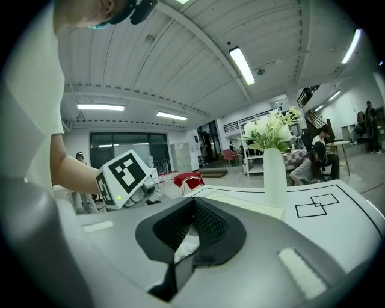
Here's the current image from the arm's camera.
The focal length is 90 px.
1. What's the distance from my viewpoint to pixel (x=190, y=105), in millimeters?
2803mm.
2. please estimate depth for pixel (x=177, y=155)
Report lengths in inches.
155.8in.
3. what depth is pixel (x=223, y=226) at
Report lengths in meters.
0.072m.
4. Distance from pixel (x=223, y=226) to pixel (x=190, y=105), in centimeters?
318.2cm.
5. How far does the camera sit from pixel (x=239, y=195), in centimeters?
36.6cm.
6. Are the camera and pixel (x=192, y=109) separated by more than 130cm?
Yes.
